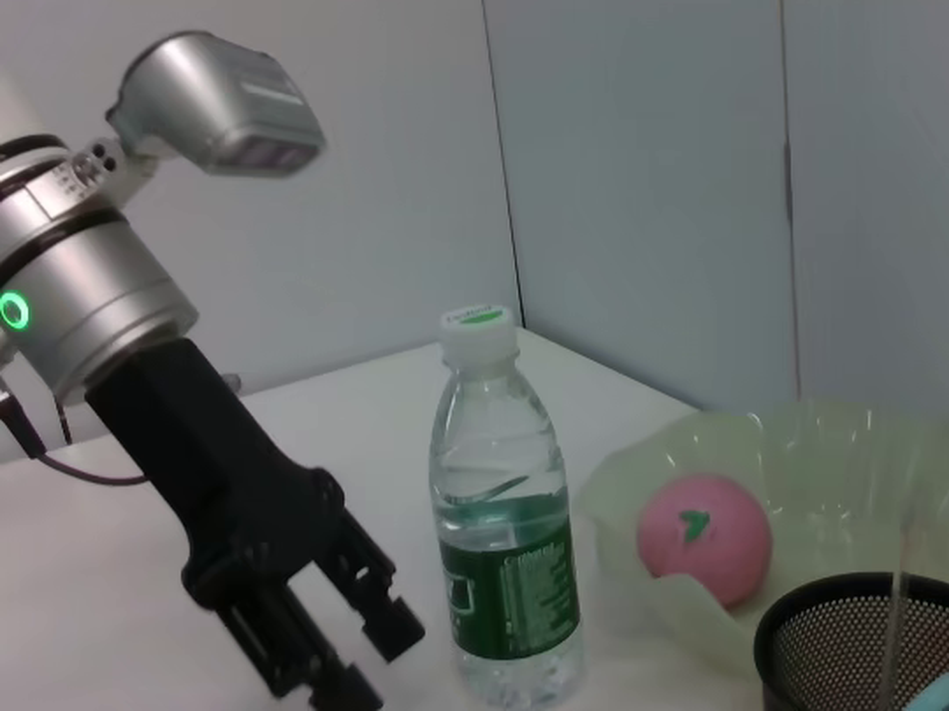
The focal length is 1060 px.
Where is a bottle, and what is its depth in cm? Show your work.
Pixel: (498, 474)
Edge pixels: (437, 517), (567, 499)
Size in the image = sqrt((567 - 437)**2 + (517 - 499)**2) = 131 px
Real size ~ 5.6 cm
Depth = focal length * real size / size in the image = 1060 * 5.6 / 131 = 45.3 cm
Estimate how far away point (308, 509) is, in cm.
39.5
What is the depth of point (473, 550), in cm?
44.9
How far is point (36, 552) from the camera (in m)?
0.66
